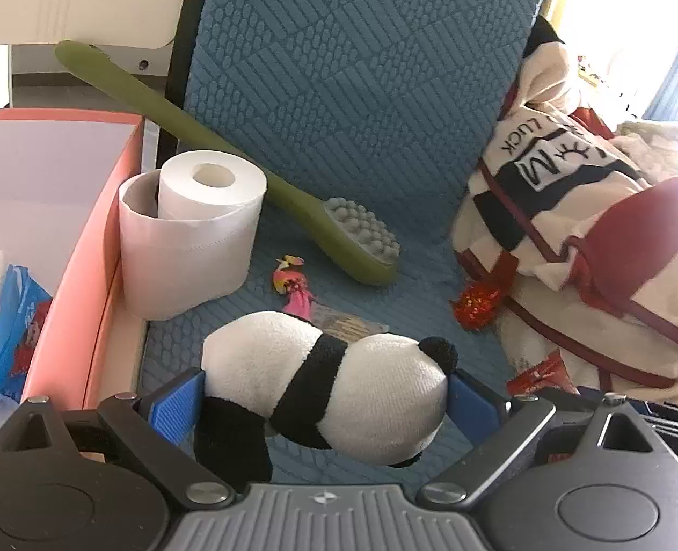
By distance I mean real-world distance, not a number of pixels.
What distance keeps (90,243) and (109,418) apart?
17.8cm

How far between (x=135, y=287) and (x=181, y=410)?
0.220 metres

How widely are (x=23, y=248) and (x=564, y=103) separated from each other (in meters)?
0.687

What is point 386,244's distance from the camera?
0.429 m

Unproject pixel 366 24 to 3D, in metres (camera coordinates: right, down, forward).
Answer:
(0.030, -0.253, 0.353)

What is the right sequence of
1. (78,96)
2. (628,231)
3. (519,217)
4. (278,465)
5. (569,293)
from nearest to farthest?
(278,465) → (628,231) → (569,293) → (519,217) → (78,96)

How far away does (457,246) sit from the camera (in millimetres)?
531

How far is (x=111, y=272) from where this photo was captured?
0.930 ft

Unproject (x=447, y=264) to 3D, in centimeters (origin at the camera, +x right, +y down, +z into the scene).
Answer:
(13.7, -1.4, 50.2)

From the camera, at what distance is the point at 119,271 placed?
1.007ft

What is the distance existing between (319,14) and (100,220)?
0.278 m

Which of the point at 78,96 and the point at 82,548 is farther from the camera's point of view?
the point at 78,96

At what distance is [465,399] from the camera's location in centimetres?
12.2

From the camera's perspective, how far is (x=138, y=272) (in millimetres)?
287

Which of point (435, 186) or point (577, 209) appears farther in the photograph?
point (435, 186)

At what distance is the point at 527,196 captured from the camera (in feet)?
1.356

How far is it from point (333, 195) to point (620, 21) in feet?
8.606

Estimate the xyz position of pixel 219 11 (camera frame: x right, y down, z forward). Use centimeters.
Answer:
(-10.8, -24.4, 30.4)

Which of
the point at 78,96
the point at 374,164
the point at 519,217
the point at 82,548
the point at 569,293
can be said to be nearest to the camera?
the point at 82,548

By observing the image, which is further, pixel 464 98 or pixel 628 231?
pixel 464 98

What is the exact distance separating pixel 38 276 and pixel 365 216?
33.7cm

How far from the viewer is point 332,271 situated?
439mm

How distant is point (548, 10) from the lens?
1184 millimetres
